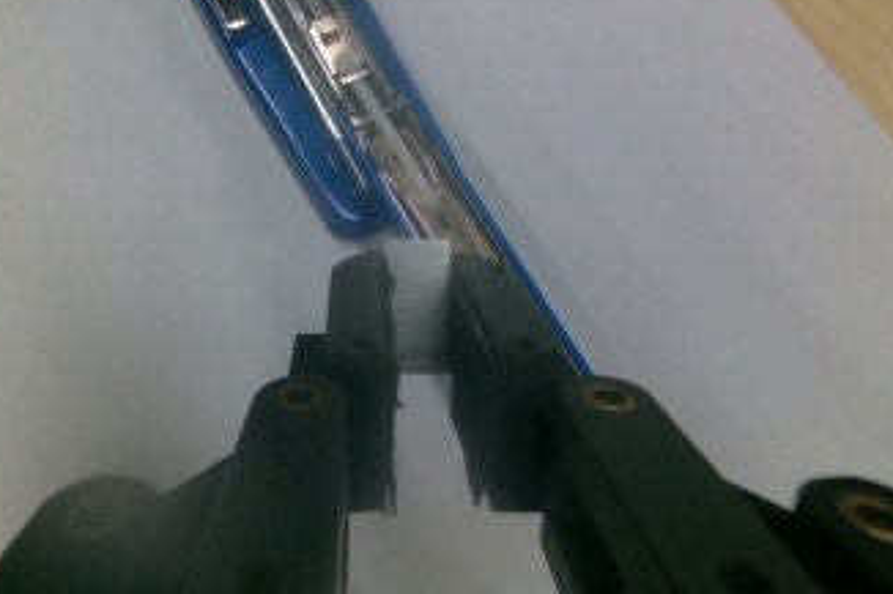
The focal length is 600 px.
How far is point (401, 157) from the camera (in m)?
0.177
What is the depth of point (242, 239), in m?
0.201
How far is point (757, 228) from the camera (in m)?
0.211
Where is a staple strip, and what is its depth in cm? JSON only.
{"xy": [414, 307], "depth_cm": 9.6}
